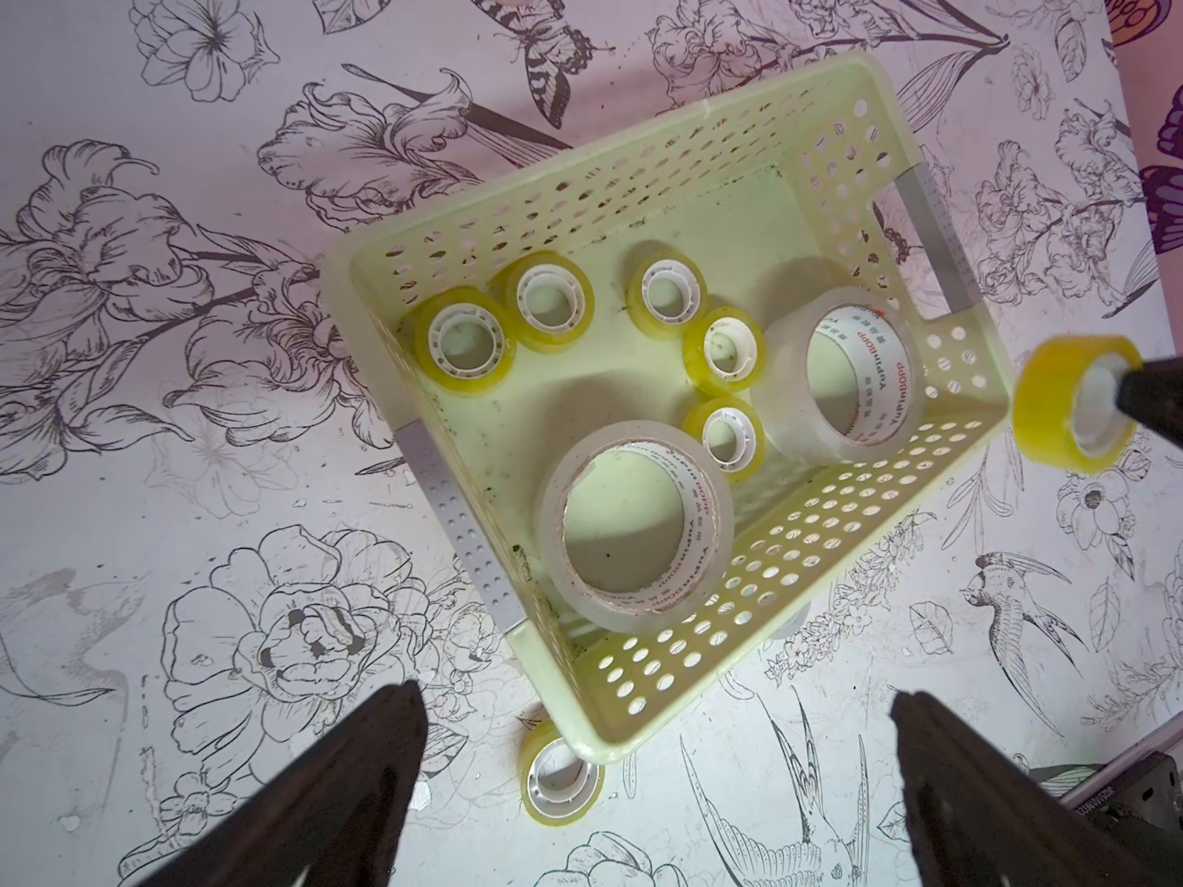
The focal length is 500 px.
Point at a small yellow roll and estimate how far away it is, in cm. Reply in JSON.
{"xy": [722, 346], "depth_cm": 31.2}
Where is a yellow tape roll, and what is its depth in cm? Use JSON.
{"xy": [1073, 429], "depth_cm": 17.8}
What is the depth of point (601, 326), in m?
0.286
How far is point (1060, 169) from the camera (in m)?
0.445
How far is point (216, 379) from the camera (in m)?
0.225
